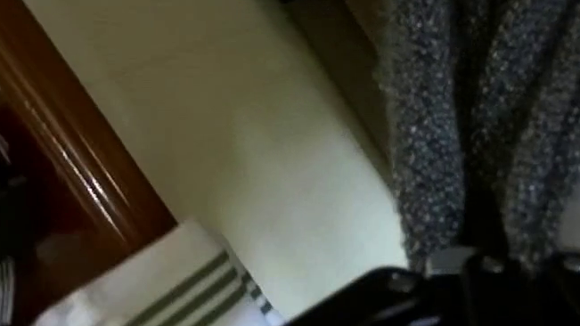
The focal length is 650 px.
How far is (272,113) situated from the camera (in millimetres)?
625

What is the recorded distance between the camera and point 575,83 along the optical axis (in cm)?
14.2

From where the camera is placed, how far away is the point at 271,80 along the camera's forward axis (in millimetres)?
643

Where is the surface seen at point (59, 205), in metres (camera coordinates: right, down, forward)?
(-0.148, 0.027, 0.451)

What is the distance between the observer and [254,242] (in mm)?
552

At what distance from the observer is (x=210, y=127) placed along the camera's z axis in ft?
1.86

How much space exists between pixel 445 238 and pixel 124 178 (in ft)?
1.12

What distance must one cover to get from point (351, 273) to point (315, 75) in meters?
0.21

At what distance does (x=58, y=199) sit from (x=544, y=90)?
372 mm

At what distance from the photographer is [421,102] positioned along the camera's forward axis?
5.70 inches

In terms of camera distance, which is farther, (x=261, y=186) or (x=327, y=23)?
(x=327, y=23)

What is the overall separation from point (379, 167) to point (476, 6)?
57.3cm

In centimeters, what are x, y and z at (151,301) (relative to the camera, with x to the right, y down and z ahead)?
(-8.1, 8.2, 40.2)

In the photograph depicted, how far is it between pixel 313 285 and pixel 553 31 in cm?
46.1

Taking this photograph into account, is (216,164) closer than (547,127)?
No

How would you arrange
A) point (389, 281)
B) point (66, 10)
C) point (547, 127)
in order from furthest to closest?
point (66, 10) > point (547, 127) > point (389, 281)

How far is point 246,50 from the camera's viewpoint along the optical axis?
0.64m

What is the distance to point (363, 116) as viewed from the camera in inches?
27.82

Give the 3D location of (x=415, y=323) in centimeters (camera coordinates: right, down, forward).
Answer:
(2.3, 2.9, 11.5)

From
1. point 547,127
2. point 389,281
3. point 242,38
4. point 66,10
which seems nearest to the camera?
point 389,281

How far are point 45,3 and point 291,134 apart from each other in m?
0.24

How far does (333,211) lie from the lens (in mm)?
635

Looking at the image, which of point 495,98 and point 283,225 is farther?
point 283,225
